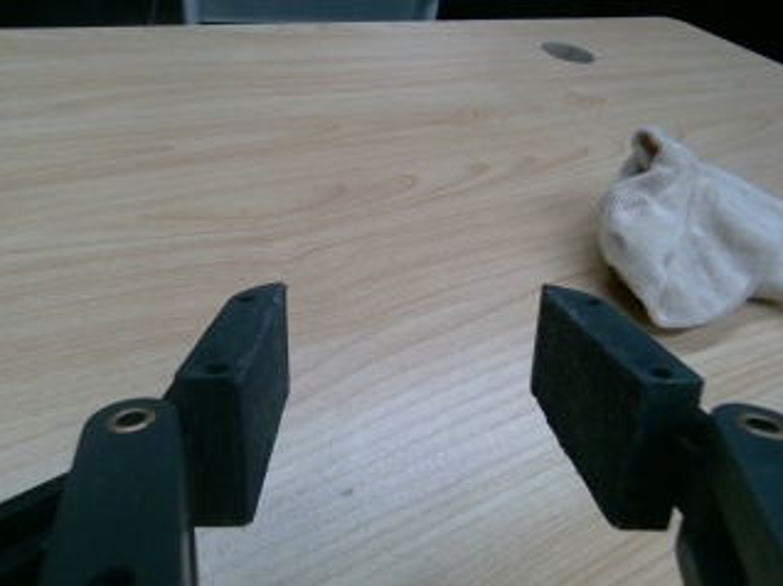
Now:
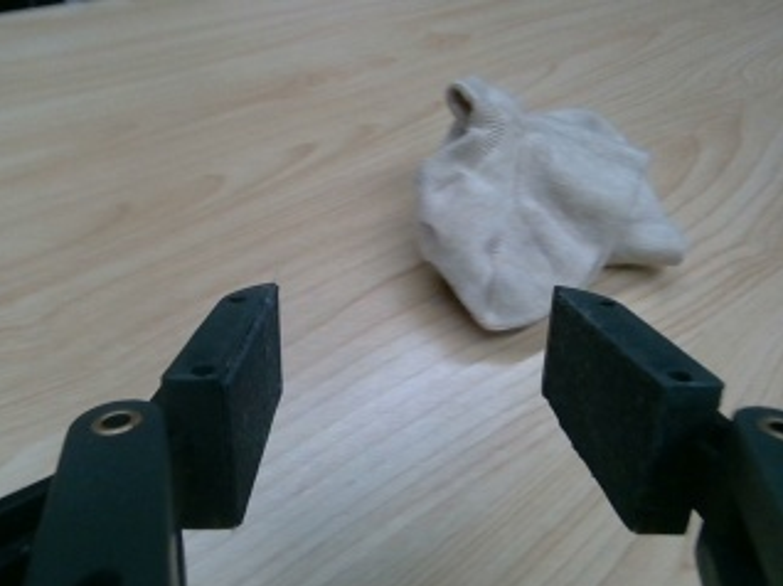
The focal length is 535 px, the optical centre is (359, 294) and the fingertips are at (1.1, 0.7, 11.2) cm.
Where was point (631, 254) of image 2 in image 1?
[772, 290]
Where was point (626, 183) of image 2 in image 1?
[778, 229]
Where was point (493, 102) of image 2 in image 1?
[675, 148]
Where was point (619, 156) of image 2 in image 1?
[772, 206]
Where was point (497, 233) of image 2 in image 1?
[672, 250]
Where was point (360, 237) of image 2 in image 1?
[537, 242]
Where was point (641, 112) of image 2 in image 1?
[762, 183]
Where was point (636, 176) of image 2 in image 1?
out of view
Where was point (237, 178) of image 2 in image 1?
[428, 181]
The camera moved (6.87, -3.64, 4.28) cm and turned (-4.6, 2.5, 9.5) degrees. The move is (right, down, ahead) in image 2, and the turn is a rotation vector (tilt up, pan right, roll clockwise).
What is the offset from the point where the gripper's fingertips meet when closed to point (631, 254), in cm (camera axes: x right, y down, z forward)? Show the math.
Match in image 1: (772, 290)
Lens distortion: small
Corrected for the turn = (772, 290) rotated by (4.6, -2.5, -9.5) degrees = (730, 183)
Shift in x = 730 - 631 = 99 px
Pixels from centre = 730 - 359 = 371 px
Depth = (focal length · move right - pixels from centre · move ahead) / shift = (535 · 6.87 - 371 · 4.28) / 99 = (3675.45 - 1587.88) / 99 = 2087.57 / 99 = 21.1 cm
Right of the camera = (x - centre x) · depth / focal length = (631 - 359) · 21.1 / 535 = 10.7 cm
Down from the camera = (y - centre y) · depth / focal length = (254 - 294) · 21.1 / 535 = -1.6 cm
From the fingertips = (right, down, depth) - fingertips = (10.7, -1.6, 21.1) - (1.1, 0.7, 11.2) = (9.6, -2.3, 9.9) cm
If I closed now, would that point be between the fingertips? no
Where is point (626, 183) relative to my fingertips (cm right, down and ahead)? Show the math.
Match in image 1: (778, 229)
Lens distortion: small
Corrected for the turn = (778, 229) rotated by (4.6, -2.5, -9.5) degrees = (729, 122)
Shift in x = 729 - 626 = 103 px
Pixels from centre = 729 - 359 = 370 px
Depth = (focal length · move right - pixels from centre · move ahead) / shift = (535 · 6.87 - 370 · 4.28) / 103 = (3675.45 - 1583.6) / 103 = 2091.85 / 103 = 20.3 cm
Right of the camera = (x - centre x) · depth / focal length = (626 - 359) · 20.3 / 535 = 10.1 cm
Down from the camera = (y - centre y) · depth / focal length = (183 - 294) · 20.3 / 535 = -4.2 cm
From the fingertips = (right, down, depth) - fingertips = (10.1, -4.2, 20.3) - (1.1, 0.7, 11.2) = (9.0, -4.9, 9.1) cm
If I closed now, would that point be between the fingertips? no
